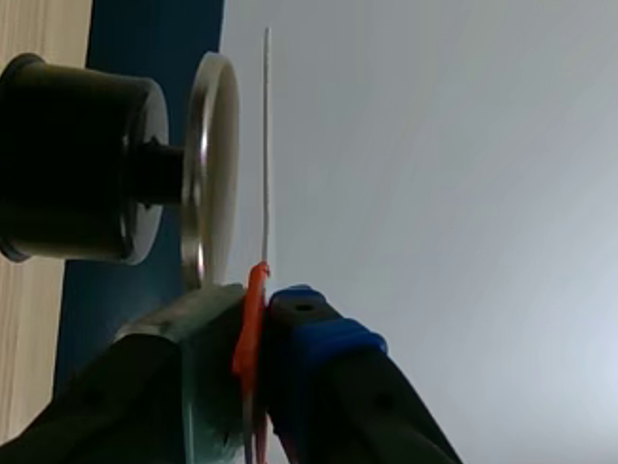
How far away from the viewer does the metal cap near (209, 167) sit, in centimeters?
13.0 cm
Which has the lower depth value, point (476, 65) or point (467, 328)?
point (476, 65)
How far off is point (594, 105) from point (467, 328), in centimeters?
68.7 cm
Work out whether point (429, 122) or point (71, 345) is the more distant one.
point (429, 122)
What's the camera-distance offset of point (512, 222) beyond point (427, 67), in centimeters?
25.4 cm
